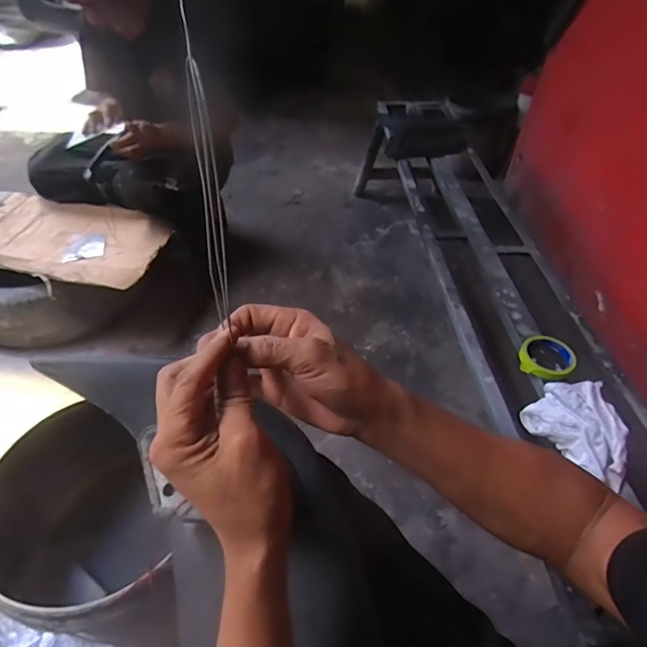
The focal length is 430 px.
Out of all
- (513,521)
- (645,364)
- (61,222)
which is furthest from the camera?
(61,222)

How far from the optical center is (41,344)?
3.877 feet

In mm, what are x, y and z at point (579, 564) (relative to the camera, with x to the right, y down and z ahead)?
(215, 202, 354)

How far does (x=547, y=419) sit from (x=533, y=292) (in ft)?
2.164

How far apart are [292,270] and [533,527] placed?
4.083 ft

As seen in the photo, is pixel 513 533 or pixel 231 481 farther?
pixel 513 533

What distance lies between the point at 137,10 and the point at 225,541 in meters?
1.365

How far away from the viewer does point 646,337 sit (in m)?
1.022

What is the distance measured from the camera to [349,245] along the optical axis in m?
1.649

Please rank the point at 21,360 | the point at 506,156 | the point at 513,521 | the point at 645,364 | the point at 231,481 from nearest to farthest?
1. the point at 231,481
2. the point at 513,521
3. the point at 645,364
4. the point at 21,360
5. the point at 506,156

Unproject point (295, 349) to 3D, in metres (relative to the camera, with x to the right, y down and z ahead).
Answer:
(-0.020, 0.018, 0.309)

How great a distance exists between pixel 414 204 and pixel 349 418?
3.152 ft

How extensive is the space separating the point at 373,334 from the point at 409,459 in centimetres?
93.9

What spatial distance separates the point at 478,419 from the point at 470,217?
52.8 cm

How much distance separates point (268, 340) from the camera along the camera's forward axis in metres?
0.312

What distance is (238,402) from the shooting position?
28.8 cm

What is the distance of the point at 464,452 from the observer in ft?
1.132

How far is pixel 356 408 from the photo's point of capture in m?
0.324

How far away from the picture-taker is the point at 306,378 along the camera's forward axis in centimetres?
31.1

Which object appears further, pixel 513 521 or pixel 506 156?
pixel 506 156

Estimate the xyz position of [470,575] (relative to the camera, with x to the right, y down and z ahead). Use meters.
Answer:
(0.278, 0.477, 0.804)

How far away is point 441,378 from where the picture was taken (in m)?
1.161

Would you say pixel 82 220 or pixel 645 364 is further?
pixel 82 220
